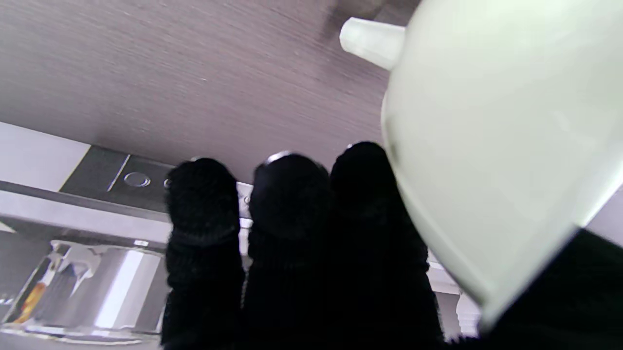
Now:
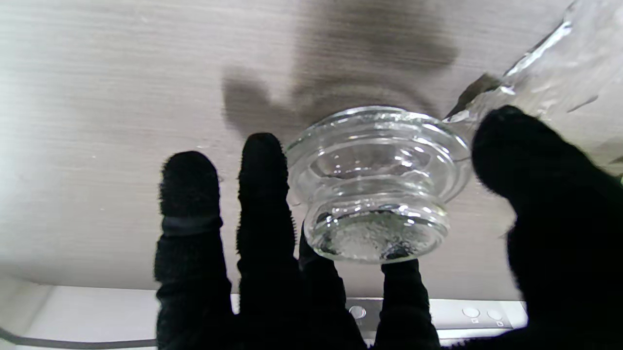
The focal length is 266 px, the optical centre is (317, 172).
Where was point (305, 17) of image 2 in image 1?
out of view
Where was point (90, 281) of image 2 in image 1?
out of view
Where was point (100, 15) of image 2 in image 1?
out of view
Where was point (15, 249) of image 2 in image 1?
out of view
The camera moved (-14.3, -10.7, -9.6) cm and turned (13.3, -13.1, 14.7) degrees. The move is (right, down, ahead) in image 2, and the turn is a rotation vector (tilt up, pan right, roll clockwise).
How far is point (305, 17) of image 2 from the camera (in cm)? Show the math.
Same point in image 1: out of view, so can't triangulate
Depth ≈ 8.6 cm
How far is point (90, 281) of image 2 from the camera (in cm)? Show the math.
Same point in image 1: out of view, so can't triangulate
Depth ≈ 38.9 cm
